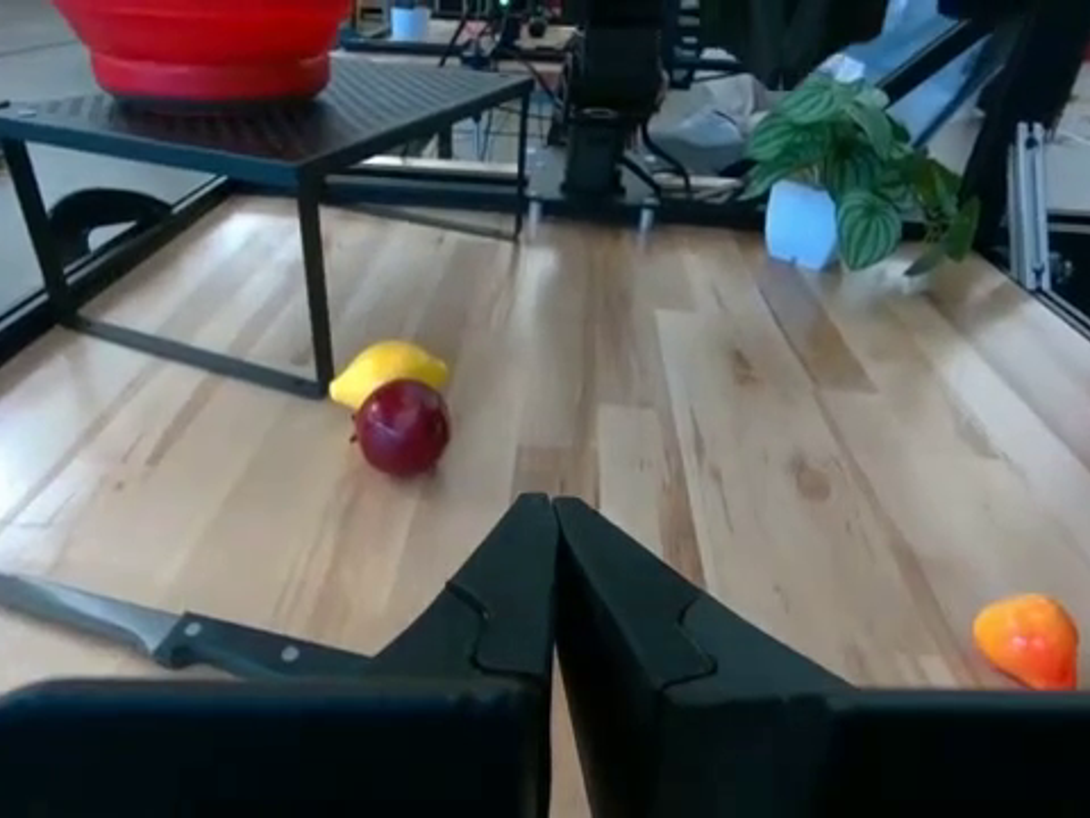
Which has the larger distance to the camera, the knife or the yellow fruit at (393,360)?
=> yellow fruit
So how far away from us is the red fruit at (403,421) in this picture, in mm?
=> 356
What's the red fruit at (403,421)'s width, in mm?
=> 46
